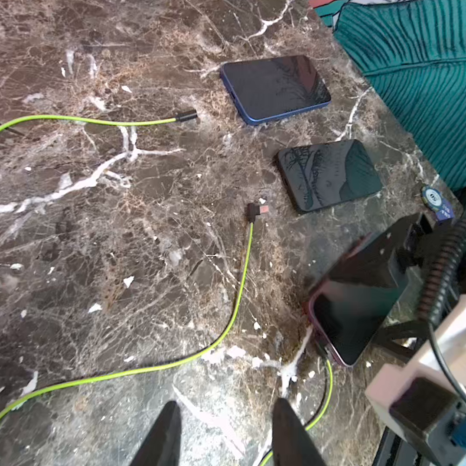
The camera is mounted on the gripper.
Operator: Is the tool tip left of the blue-rimmed phone seen at (275,87)?
Robot: Yes
Operator: Can the camera see the black phone right now?
Robot: Yes
